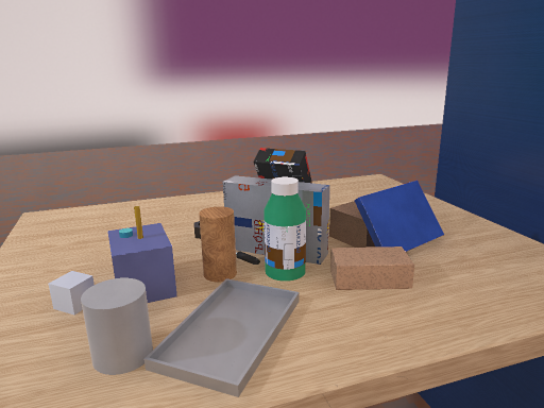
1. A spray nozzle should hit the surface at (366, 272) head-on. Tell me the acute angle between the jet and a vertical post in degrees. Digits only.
90
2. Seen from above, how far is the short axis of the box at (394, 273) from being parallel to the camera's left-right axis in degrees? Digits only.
90
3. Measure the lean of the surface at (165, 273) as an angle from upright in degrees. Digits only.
0
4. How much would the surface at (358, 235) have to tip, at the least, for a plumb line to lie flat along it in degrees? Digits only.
0
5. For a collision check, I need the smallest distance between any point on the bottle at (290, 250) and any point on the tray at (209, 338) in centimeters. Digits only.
3.4
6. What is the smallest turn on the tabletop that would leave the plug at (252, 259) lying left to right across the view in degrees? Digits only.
41
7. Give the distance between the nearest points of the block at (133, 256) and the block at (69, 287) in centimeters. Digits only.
2.1
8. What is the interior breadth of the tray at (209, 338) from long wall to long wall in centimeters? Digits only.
7.9
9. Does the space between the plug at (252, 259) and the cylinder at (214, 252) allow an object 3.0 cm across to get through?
No
